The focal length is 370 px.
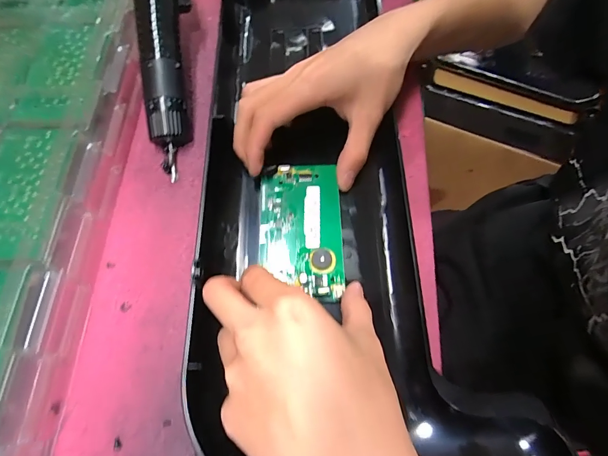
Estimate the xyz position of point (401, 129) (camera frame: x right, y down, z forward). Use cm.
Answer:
(8.4, -8.4, 31.4)

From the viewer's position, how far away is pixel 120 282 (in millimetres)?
268

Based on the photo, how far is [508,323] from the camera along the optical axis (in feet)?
1.276

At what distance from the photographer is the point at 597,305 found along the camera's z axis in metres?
0.279

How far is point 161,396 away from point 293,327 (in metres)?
0.124

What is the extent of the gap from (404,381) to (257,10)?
37.0cm

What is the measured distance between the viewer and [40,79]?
316mm

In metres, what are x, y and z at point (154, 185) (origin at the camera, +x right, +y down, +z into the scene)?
(-0.122, -0.035, 0.301)

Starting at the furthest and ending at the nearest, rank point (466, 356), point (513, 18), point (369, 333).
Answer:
point (466, 356)
point (513, 18)
point (369, 333)

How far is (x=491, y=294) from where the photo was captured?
0.409 m

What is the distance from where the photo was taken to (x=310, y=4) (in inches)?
15.22

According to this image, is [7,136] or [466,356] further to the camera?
[466,356]

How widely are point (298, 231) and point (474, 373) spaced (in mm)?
246

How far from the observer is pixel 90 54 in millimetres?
324

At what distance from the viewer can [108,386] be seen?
24.2cm

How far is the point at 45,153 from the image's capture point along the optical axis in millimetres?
284

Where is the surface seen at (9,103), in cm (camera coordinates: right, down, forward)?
(-23.8, -10.1, 29.8)

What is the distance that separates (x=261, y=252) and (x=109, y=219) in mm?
123

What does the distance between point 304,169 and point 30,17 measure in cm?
30.0

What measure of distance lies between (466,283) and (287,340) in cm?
31.7

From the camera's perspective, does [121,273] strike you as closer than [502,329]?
Yes

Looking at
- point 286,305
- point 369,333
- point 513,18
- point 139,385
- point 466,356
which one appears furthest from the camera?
point 466,356

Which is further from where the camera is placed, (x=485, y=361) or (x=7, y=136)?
(x=485, y=361)
